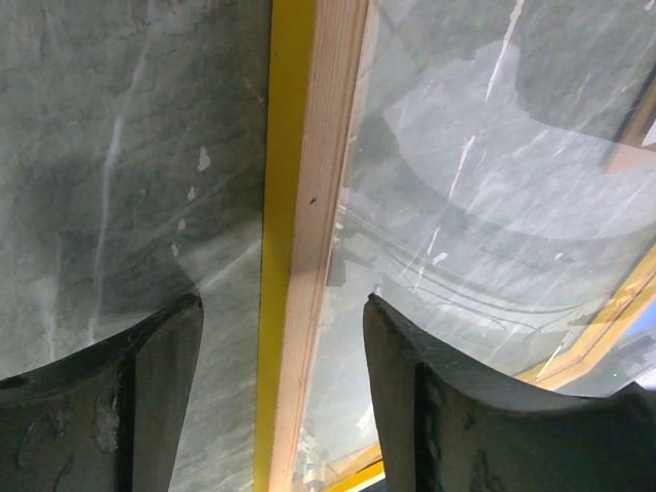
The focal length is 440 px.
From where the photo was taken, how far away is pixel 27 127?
90 millimetres

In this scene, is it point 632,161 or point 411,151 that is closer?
point 411,151

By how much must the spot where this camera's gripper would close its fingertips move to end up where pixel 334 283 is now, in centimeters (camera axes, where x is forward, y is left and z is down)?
(3.2, -1.9, -0.3)

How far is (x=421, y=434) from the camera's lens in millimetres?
79

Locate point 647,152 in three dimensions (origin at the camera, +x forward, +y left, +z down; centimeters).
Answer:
(24.7, -17.0, -5.0)

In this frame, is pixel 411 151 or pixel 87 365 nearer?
pixel 87 365

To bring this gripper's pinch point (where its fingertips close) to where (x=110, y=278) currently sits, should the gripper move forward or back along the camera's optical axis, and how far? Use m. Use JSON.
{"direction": "back", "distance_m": 0.024}

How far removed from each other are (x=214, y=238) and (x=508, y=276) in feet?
0.618

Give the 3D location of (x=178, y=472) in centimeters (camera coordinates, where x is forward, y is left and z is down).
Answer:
(21.6, 7.5, 11.4)

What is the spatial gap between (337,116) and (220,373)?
11.7cm

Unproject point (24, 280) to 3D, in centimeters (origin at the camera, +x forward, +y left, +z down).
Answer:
(11.1, 8.1, 0.9)

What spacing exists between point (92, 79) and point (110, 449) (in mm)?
75

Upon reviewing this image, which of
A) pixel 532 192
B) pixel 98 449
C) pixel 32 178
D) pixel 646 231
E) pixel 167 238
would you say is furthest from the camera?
pixel 646 231

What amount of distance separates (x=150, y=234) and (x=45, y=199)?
2.8 cm

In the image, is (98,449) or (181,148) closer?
(98,449)

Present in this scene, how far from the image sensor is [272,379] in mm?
192

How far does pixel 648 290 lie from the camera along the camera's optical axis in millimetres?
435

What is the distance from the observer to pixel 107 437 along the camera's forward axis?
0.246ft

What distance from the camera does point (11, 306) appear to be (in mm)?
114

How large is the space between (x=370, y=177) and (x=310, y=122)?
1.62 inches

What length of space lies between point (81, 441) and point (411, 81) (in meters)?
0.124

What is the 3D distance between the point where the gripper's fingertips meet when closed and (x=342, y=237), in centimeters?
3.5

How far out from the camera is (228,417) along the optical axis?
20.6 centimetres

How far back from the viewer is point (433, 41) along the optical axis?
131 millimetres

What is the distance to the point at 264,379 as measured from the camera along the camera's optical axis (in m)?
0.195

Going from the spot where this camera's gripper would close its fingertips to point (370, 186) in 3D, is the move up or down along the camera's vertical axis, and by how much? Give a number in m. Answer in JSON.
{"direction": "up", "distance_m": 0.039}

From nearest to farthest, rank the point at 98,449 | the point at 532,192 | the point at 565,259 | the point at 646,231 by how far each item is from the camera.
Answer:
1. the point at 98,449
2. the point at 532,192
3. the point at 565,259
4. the point at 646,231
